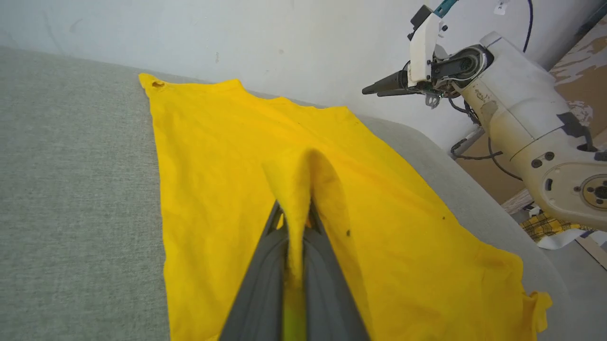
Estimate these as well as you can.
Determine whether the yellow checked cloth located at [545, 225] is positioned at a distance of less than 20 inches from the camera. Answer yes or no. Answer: No
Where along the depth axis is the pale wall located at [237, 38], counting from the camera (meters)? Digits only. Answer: 0.464
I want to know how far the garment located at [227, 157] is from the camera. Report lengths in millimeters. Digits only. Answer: 231
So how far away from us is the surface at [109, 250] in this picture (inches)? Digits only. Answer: 5.5
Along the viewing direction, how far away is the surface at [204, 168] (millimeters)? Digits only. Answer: 210
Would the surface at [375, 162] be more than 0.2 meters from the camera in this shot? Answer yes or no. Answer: Yes
